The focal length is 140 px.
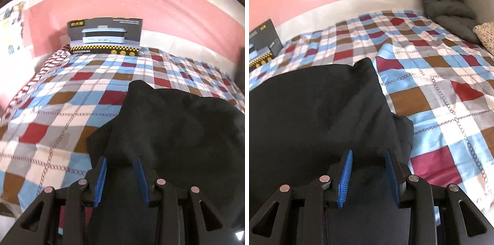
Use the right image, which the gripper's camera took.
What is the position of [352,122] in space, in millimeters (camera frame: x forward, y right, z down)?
(147, -21, 0)

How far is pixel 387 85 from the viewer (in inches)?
11.90

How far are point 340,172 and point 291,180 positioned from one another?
0.256 ft

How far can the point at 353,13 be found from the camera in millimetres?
654

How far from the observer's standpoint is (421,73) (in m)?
0.316

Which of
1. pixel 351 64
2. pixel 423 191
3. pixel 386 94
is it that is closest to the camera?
pixel 423 191

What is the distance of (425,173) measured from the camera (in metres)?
0.175

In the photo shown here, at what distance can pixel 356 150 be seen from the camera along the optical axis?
128mm

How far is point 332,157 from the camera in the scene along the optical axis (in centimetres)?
12.6

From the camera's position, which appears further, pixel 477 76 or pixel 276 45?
pixel 276 45

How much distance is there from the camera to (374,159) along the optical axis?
0.124 metres

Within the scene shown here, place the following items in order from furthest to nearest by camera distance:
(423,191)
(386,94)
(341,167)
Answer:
(386,94)
(341,167)
(423,191)

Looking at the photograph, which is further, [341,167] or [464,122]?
[464,122]

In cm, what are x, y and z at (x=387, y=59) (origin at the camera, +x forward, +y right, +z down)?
(36.8, 5.0, -18.5)

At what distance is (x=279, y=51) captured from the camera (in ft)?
1.983

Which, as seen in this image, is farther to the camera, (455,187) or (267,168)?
(267,168)

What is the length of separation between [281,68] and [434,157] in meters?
0.667

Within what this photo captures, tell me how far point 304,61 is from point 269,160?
0.476m

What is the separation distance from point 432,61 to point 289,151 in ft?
1.369

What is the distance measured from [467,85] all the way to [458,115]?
0.118 m

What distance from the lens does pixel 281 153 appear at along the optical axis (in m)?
0.127

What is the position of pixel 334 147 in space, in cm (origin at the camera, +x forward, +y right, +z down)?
(13.1, -3.7, 2.5)

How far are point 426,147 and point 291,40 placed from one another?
0.949m
